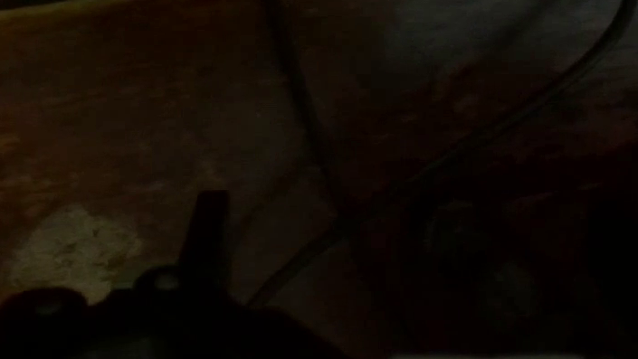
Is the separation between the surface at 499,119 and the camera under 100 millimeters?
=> no
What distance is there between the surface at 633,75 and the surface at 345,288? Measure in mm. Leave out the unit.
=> 138
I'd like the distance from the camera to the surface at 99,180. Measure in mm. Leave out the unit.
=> 225
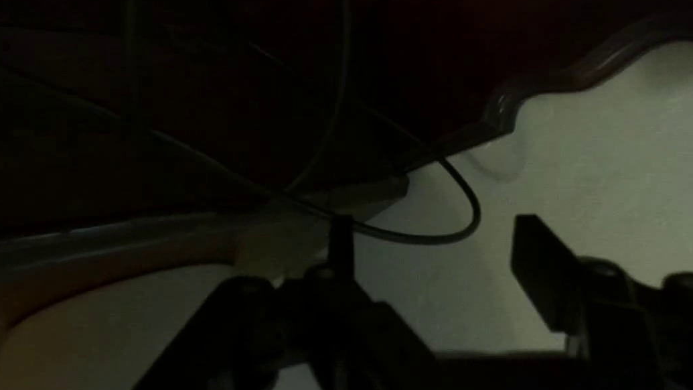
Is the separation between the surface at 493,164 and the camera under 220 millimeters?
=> no
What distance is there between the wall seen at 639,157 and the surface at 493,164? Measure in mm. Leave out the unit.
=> 84
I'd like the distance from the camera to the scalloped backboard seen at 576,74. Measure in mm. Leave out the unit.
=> 247
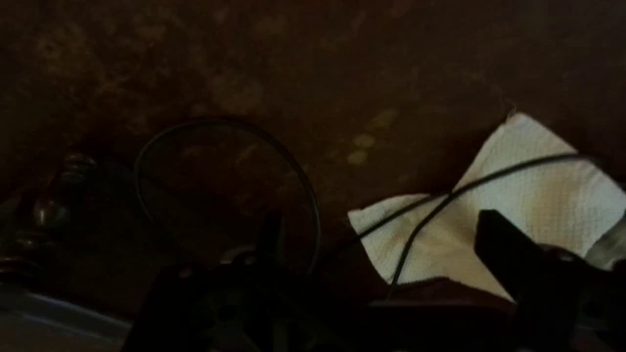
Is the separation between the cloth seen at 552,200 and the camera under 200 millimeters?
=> no
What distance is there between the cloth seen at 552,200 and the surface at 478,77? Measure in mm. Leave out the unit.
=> 131
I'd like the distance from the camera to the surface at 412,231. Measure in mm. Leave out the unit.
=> 344
